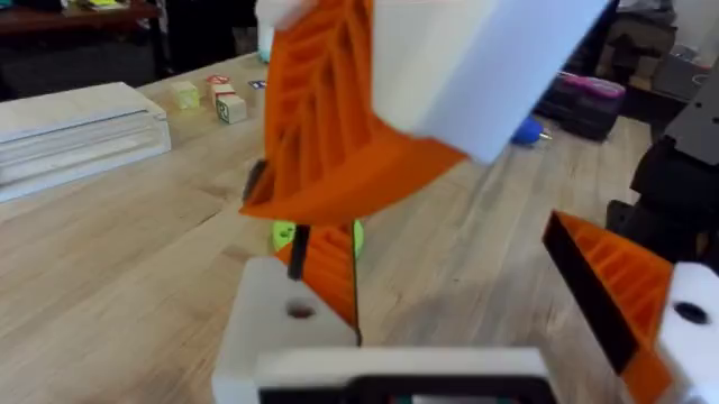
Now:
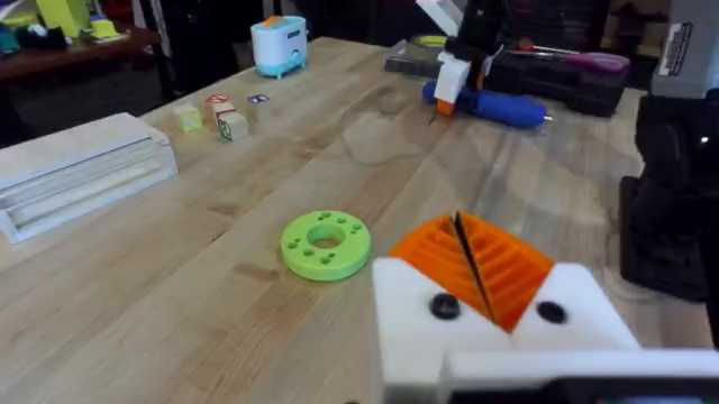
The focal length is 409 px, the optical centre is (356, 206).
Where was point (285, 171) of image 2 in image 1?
hidden
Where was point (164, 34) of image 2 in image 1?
[163, 9]
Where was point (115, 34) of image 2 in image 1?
[113, 3]
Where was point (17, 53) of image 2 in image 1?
[7, 9]
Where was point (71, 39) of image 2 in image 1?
[67, 3]
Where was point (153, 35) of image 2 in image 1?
[151, 8]
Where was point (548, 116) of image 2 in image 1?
[544, 134]
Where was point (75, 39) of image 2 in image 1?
[72, 3]
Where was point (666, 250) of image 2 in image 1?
hidden
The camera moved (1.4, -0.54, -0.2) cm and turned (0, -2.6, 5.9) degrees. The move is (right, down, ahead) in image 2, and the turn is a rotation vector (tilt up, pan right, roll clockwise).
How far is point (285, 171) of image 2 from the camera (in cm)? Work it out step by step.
Match in image 1: hidden, so can't triangulate
Estimated depth ~ 53.7 cm
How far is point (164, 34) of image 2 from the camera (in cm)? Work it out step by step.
Match in image 1: (163, 9)
Lens distortion: small
Corrected for the turn = (163, 9) rotated by (0, 2.6, -5.9) degrees = (167, 33)
Shift in x = 167 - 164 = 3 px, too small to triangulate
Estimated depth ~ 250.3 cm
